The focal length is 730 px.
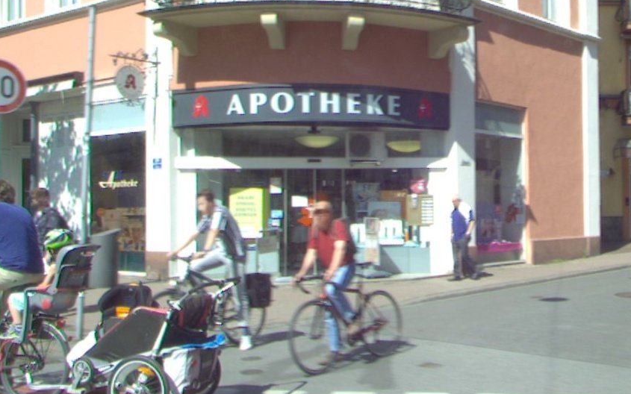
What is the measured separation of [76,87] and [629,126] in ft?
55.5

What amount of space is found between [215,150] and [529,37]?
7.83m

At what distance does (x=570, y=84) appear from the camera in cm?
1843

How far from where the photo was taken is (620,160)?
77.3 ft

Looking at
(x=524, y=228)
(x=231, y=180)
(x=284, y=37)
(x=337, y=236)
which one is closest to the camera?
(x=337, y=236)

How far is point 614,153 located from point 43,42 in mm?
17319

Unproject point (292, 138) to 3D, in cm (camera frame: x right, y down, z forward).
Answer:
(-51, -135, 1792)

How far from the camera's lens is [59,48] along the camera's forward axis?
59.1 feet

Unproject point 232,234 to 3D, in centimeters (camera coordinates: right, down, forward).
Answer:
(-90, 41, 843)

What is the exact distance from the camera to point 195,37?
14.9 metres

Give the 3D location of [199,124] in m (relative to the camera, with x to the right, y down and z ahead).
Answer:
(-2.24, -1.37, 15.14)

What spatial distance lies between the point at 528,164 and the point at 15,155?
1318 cm

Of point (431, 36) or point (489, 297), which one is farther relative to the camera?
point (431, 36)

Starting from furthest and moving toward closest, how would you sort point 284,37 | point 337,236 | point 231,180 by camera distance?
point 231,180 > point 284,37 > point 337,236

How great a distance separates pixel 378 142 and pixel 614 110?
12.5 meters

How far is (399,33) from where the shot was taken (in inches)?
574

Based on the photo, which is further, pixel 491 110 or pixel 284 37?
pixel 491 110

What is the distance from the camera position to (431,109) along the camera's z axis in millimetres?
15058

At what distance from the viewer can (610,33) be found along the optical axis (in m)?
23.7

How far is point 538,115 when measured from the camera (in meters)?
17.4

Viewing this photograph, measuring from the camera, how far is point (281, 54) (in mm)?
14327

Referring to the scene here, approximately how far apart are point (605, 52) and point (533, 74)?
8.05 m

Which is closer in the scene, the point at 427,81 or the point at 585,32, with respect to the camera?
the point at 427,81
